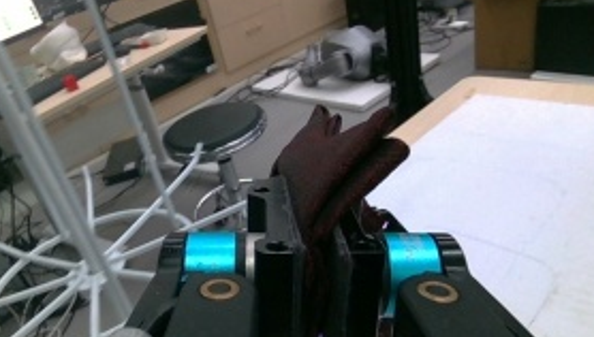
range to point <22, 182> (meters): 2.5
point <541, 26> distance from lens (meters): 2.2
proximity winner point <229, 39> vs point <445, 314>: point <445, 314>
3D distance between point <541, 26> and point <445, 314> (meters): 2.5
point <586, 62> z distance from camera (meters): 2.2
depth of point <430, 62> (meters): 2.7
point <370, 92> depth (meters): 2.4
